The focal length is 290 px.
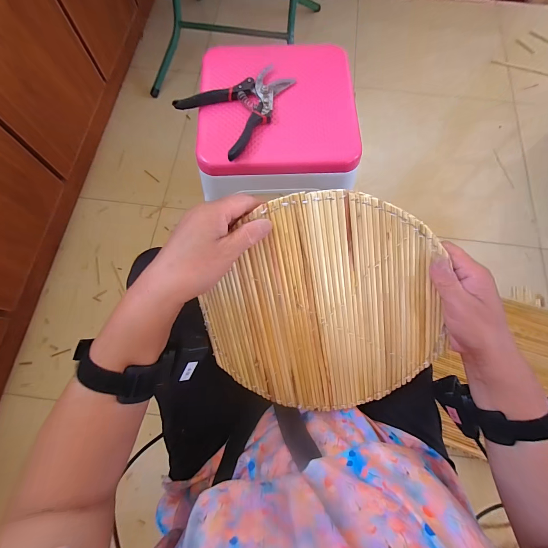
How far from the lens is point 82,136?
2.753 ft

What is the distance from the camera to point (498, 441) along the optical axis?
0.986ft

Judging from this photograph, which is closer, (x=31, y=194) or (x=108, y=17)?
(x=31, y=194)

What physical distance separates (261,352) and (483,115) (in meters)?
1.17

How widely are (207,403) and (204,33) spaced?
1.26 metres

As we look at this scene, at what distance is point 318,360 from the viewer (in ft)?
1.11

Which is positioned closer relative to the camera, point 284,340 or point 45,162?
point 284,340

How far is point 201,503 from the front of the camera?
26.1cm

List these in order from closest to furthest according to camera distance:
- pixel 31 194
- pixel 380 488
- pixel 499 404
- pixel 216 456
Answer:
pixel 380 488 < pixel 499 404 < pixel 216 456 < pixel 31 194

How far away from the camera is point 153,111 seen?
0.98m

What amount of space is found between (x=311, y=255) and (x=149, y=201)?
2.515 ft

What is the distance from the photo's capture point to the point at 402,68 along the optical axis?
106.5cm

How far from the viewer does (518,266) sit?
0.85 meters

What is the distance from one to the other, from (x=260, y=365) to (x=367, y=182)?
80.0 cm

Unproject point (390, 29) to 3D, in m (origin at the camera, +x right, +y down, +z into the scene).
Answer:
(0.442, -0.929, 1.103)

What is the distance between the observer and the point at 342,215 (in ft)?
0.90

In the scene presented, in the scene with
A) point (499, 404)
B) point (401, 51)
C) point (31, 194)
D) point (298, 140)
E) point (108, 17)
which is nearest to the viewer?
point (499, 404)

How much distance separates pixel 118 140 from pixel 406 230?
1012mm

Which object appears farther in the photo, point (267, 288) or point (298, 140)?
point (298, 140)

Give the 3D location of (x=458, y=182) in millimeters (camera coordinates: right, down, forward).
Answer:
(595, -296, 936)

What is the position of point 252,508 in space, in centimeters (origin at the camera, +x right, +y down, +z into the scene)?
(-1.9, 20.1, 24.9)

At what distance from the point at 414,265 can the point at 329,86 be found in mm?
362

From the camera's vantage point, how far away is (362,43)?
1.10 meters
